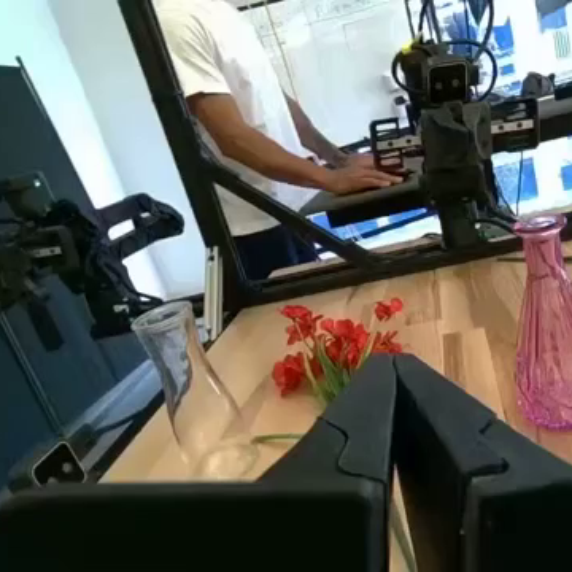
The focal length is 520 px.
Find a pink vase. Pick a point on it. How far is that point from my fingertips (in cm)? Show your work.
Where the fingertips would meet: pixel (397, 375), depth ≈ 10.9 cm
Pink vase: pixel (563, 363), depth ≈ 36.5 cm
Ahead = object depth − fingertip depth = 36.5 − 10.9 = 25.6 cm
Right of the fingertips ≈ 14.2 cm
Down from the fingertips ≈ 3.5 cm
Straight-line distance = √(ahead² + right² + down²) = √(25.6² + 14.2² + 3.5²) = 29.5 cm
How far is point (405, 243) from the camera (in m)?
0.841
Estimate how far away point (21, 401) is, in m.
2.174
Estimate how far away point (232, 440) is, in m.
0.444
